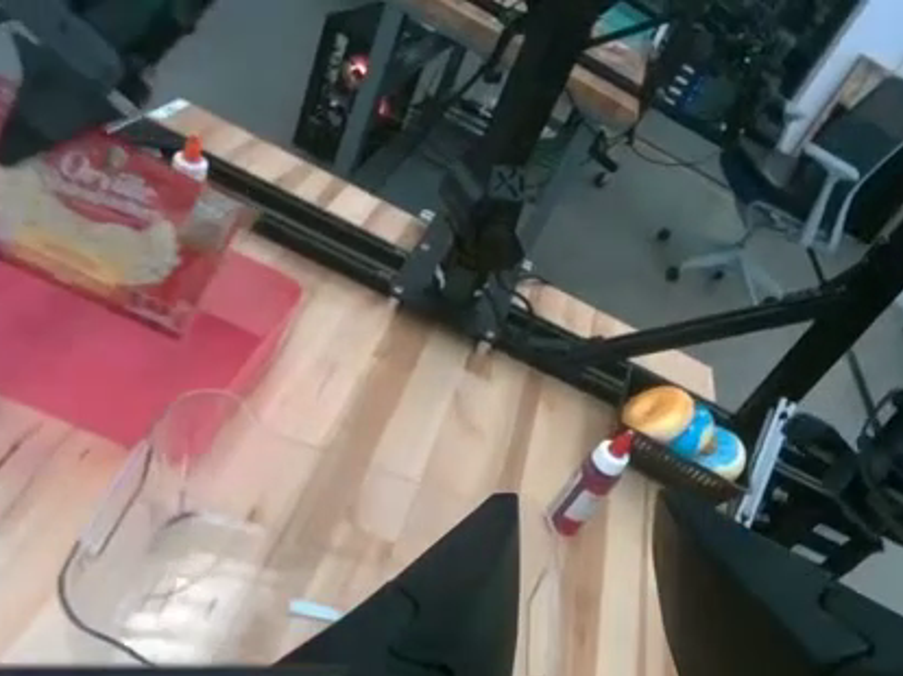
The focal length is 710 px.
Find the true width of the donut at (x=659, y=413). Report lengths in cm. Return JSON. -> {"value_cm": 6.2}
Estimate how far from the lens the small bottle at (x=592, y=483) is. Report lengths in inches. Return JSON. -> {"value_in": 23.3}
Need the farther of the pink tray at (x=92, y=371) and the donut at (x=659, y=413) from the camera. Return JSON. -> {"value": "donut"}
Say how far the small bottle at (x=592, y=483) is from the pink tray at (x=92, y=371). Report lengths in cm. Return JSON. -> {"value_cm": 39.7}
